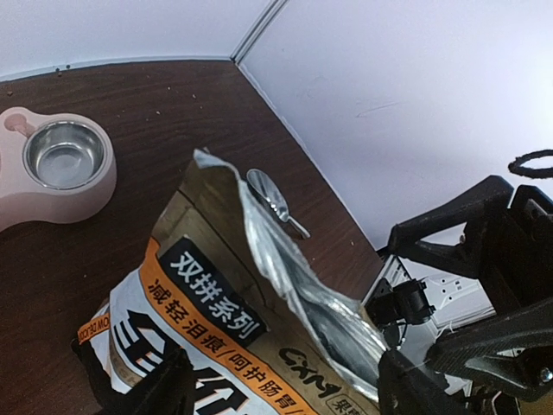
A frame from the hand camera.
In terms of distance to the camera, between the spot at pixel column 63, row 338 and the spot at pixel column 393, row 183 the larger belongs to the spot at pixel column 393, row 183.
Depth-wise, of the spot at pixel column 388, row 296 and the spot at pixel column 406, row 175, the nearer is the spot at pixel column 388, row 296.
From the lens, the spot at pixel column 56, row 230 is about 30 centimeters away.
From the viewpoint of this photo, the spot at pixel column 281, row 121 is 74 centimeters away.
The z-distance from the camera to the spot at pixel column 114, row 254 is 34 centimeters.
